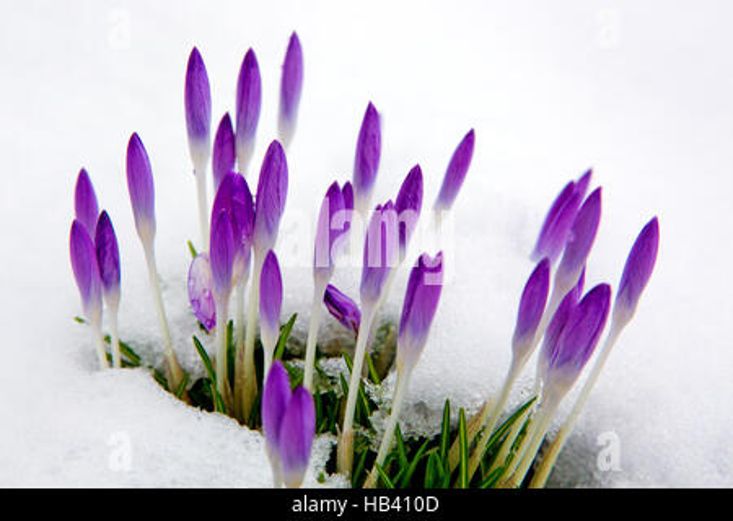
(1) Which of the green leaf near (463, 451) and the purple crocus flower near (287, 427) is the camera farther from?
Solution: The green leaf.
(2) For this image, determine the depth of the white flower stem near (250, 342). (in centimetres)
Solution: 44.1 cm.
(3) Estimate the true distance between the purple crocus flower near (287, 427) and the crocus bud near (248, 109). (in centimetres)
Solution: 14.4 cm.
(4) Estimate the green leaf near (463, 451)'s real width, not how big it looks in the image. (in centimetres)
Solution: 0.3 cm.
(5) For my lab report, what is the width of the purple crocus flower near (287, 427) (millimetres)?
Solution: 16 mm.
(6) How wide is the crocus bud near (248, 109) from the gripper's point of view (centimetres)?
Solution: 0.8 cm.
